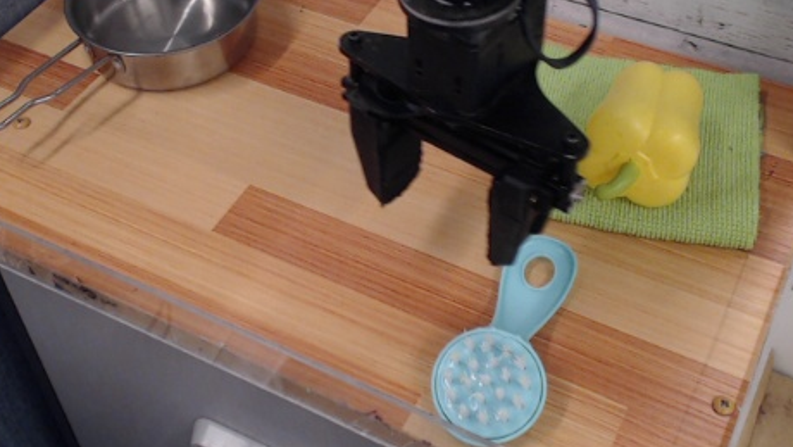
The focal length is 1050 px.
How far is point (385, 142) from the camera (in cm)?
39.9
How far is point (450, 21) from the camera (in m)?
0.323
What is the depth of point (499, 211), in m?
0.370
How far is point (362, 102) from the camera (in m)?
0.387
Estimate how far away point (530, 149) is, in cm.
36.0
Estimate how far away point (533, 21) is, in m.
0.362
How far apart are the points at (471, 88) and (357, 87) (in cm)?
5.9
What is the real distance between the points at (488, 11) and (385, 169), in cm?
10.3
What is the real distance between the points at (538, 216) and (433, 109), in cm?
6.7
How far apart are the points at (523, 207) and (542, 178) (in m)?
0.012
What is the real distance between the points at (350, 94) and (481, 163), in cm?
5.6
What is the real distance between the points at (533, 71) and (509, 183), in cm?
4.3
